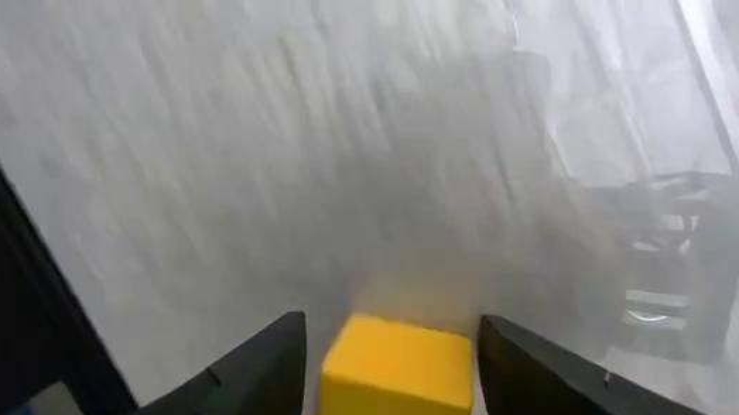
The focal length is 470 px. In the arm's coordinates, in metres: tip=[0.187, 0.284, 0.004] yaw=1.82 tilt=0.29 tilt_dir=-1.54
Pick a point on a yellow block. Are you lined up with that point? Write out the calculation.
Yellow block: at (396, 403)
Where the gripper would land: (399, 335)
Error right in the picture ≈ 0.004 m
Error up in the picture ≈ -0.003 m
Picture right, in the arm's axes = (cos(yaw), sin(yaw)) = (cos(1.82), sin(1.82)) = (-0.247, 0.969)
Picture up, in the arm's axes = (-sin(yaw), cos(yaw)) = (-0.969, -0.247)
Move = error right × picture right + error up × picture up = 0.004 × (-0.247, 0.969) + (-0.003) × (-0.969, -0.247) = (0.002, 0.005) m
Goal = tip + move = (0.187, 0.284) + (0.002, 0.005) = (0.189, 0.289) m
Length of the move = √(0.002² + 0.005²) = 0.005 m
Lined up (within 0.02 m)? 0.005 < 0.02, so yes
